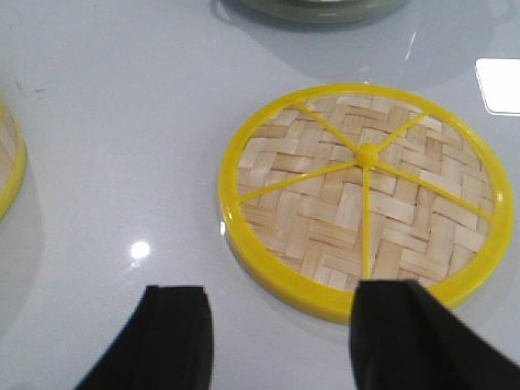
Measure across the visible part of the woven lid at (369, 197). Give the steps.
Real span ≈ 21.5 cm
Edge pixels: (224, 220), (506, 177)
Span in pixels = √((506 - 224)² + (220 - 177)²) = 285 px
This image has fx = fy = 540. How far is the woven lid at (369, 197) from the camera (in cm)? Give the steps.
Depth = focal length · real span / span in pixels = 540 · 21.5 / 285 = 40.7 cm
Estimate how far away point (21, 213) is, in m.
0.410
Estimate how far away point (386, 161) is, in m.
0.396
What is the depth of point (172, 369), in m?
0.078
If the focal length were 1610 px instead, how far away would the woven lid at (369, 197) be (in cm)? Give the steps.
Depth = focal length · real span / span in pixels = 1610 · 21.5 / 285 = 121.5 cm
